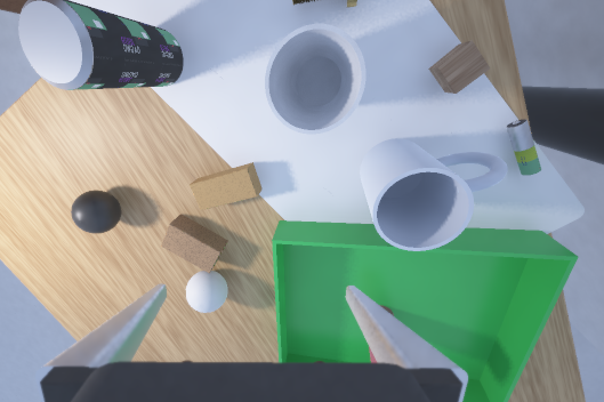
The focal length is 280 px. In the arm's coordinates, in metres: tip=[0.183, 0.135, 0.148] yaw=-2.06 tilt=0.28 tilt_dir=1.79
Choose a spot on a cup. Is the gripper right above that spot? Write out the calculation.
Cup: at (315, 79)
Spot straight below the gripper: (299, 169)
Error right in the picture ≈ 0.009 m
Error up in the picture ≈ 0.091 m
Picture right, in the arm's axes = (cos(yaw), sin(yaw)) = (cos(-2.06), sin(-2.06)) = (-0.470, -0.883)
Picture up, in the arm's axes = (-sin(yaw), cos(yaw)) = (0.883, -0.470)
Move = error right × picture right + error up × picture up = 0.009 × (-0.470, -0.883) + 0.091 × (0.883, -0.470) = (0.076, -0.051) m
New position = tip + move = (0.183, 0.135) + (0.076, -0.051) = (0.259, 0.084) m
Distance to move = √(0.076² + (-0.051)²) = 0.092 m
Lined up (within 0.02 m)? 0.092 ≥ 0.02, so no
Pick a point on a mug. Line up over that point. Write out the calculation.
Mug: at (421, 197)
Spot straight below the gripper: (299, 169)
Error right in the picture ≈ 0.121 m
Error up in the picture ≈ -0.009 m
Picture right, in the arm's axes = (cos(yaw), sin(yaw)) = (cos(-2.06), sin(-2.06)) = (-0.470, -0.883)
Picture up, in the arm's axes = (-sin(yaw), cos(yaw)) = (0.883, -0.470)
Move = error right × picture right + error up × picture up = 0.121 × (-0.470, -0.883) + (-0.009) × (0.883, -0.470) = (-0.065, -0.103) m
New position = tip + move = (0.183, 0.135) + (-0.065, -0.103) = (0.118, 0.032) m
Distance to move = √((-0.065)² + (-0.103)²) = 0.122 m
Lined up to begin with (within 0.02 m)? 0.122 ≥ 0.02, so no
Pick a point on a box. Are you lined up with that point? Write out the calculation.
Box: at (226, 186)
Spot straight below the gripper: (299, 169)
Error right in the picture ≈ -0.078 m
Error up in the picture ≈ -0.019 m
Picture right, in the arm's axes = (cos(yaw), sin(yaw)) = (cos(-2.06), sin(-2.06)) = (-0.470, -0.883)
Picture up, in the arm's axes = (-sin(yaw), cos(yaw)) = (0.883, -0.470)
Move = error right × picture right + error up × picture up = -0.078 × (-0.470, -0.883) + (-0.019) × (0.883, -0.470) = (0.020, 0.078) m
New position = tip + move = (0.183, 0.135) + (0.020, 0.078) = (0.203, 0.213) m
Distance to move = √(0.020² + 0.078²) = 0.081 m
Lined up (within 0.02 m)? 0.081 ≥ 0.02, so no
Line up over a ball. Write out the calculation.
Ball: at (207, 291)
Spot straight below the gripper: (299, 169)
Error right in the picture ≈ -0.103 m
Error up in the picture ≈ -0.156 m
Picture right, in the arm's axes = (cos(yaw), sin(yaw)) = (cos(-2.06), sin(-2.06)) = (-0.470, -0.883)
Picture up, in the arm's axes = (-sin(yaw), cos(yaw)) = (0.883, -0.470)
Move = error right × picture right + error up × picture up = -0.103 × (-0.470, -0.883) + (-0.156) × (0.883, -0.470) = (-0.089, 0.164) m
New position = tip + move = (0.183, 0.135) + (-0.089, 0.164) = (0.094, 0.299) m
Distance to move = √((-0.089)² + 0.164²) = 0.187 m
Lined up to begin with (within 0.02 m)? 0.187 ≥ 0.02, so no
